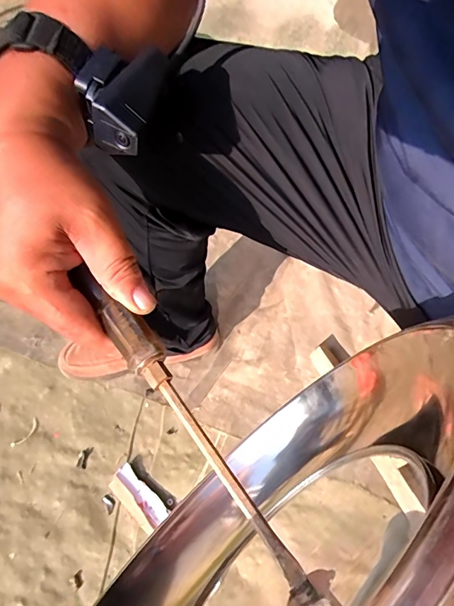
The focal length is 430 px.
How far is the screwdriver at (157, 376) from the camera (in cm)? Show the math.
Edges: (80, 266), (300, 588)
Actual size across the view: about 21.1 cm
Apparent size = sqrt((300 - 80)^2 + (588 - 266)^2) = 390 px
Depth = focal length * actual size / apparent size = 430 * 21.1 / 390 = 23.3 cm
